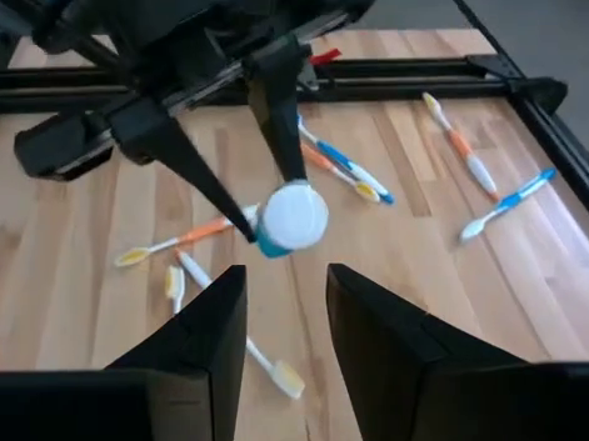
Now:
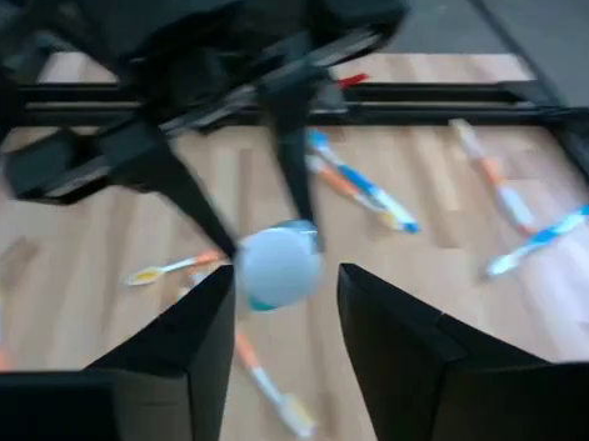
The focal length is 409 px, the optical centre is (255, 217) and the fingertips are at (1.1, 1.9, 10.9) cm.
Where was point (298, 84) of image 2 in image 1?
[289, 59]
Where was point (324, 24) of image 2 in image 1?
[307, 4]
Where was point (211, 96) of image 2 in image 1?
[209, 73]
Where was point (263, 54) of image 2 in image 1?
[251, 32]
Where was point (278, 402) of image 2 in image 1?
[269, 369]
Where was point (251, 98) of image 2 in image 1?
[238, 74]
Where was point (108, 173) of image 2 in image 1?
[110, 148]
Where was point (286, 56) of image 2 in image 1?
[273, 34]
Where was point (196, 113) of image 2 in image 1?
[193, 89]
